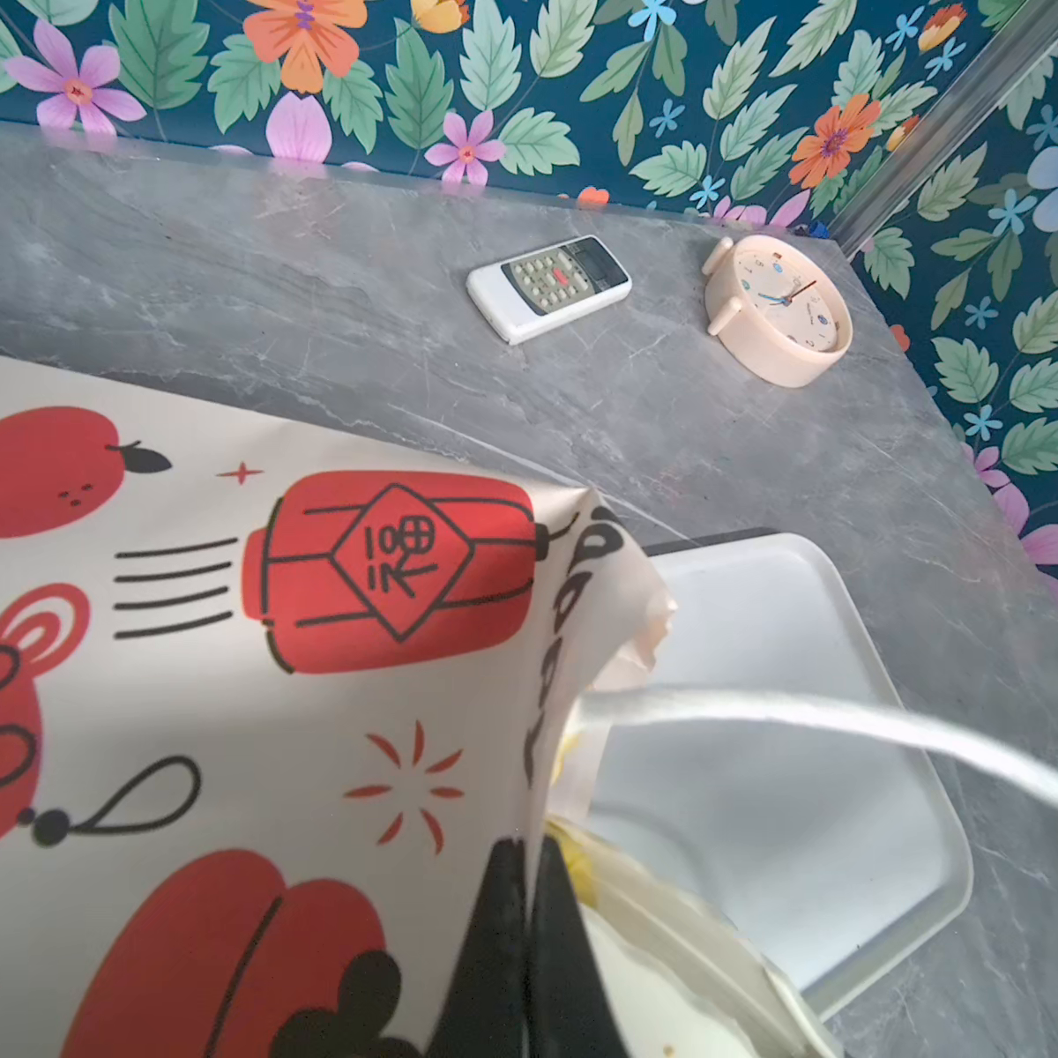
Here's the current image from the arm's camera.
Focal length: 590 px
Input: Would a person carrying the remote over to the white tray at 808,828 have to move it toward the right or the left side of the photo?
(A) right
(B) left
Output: A
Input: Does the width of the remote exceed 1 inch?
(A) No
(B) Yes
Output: B
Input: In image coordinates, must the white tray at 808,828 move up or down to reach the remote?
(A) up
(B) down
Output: A
